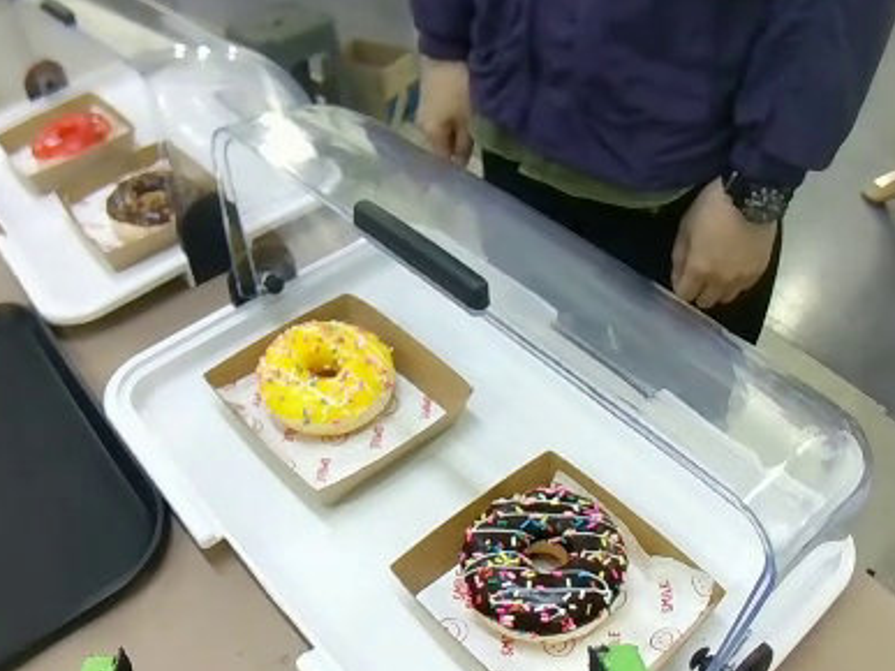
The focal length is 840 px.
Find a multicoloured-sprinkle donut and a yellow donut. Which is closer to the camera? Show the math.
Multicoloured-sprinkle donut: pixel (556, 595), depth ≈ 45.1 cm
Yellow donut: pixel (324, 373), depth ≈ 58.9 cm
Depths: 45.1 < 58.9
Answer: multicoloured-sprinkle donut
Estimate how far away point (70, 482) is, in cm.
57.7
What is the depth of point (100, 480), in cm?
57.6
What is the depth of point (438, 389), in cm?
57.9
